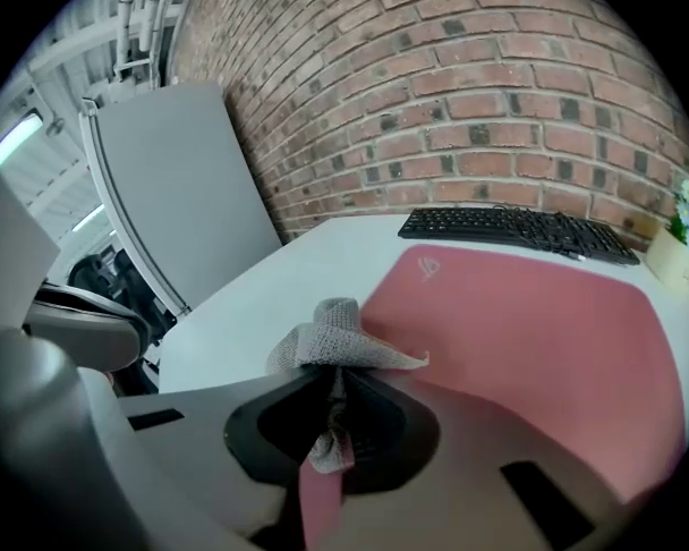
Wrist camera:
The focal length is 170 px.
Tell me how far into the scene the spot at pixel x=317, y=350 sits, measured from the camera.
The spot at pixel x=317, y=350 sits about 3.9 inches away.
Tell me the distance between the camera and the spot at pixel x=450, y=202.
Somewhere near 13.4 inches.
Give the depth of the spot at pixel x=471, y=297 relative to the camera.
Approximately 6.1 inches.
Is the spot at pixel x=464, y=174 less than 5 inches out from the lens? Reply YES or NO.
NO
